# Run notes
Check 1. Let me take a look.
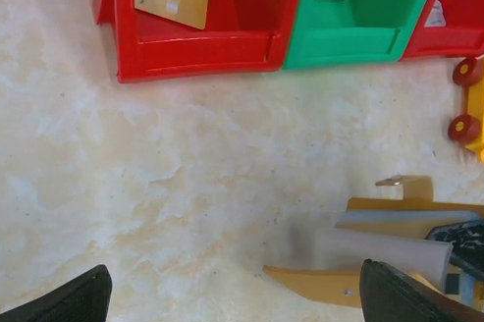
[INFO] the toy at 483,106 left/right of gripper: right
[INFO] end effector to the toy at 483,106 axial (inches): 11
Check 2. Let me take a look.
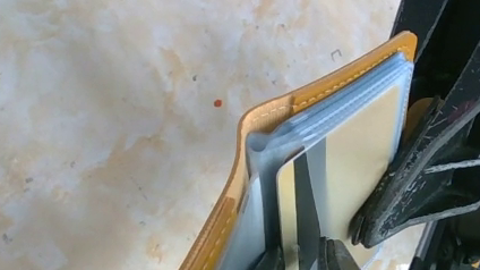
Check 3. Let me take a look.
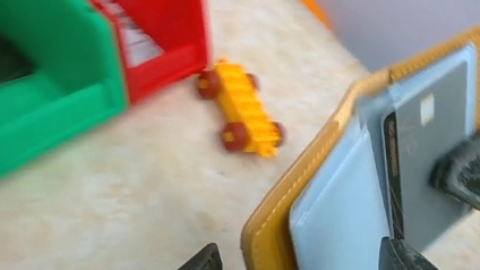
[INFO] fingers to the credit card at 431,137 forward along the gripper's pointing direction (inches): 3
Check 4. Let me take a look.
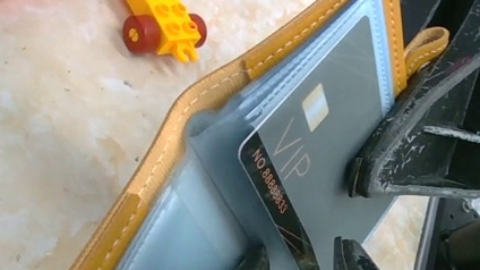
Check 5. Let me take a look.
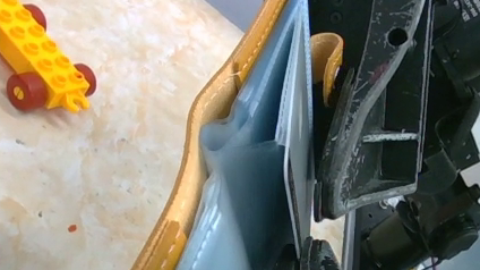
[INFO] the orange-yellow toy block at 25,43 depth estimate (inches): 14
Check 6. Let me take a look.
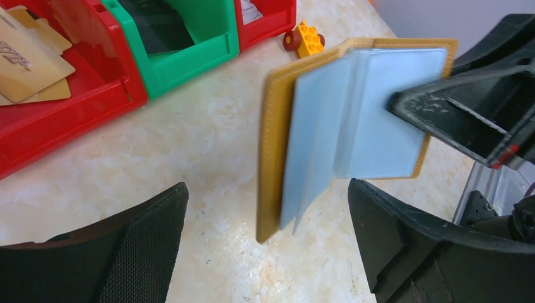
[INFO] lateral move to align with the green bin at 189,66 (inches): left: 3
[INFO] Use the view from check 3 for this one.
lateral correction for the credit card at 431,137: right
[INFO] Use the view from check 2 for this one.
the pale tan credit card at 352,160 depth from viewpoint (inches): 6
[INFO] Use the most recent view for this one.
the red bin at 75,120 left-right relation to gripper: left
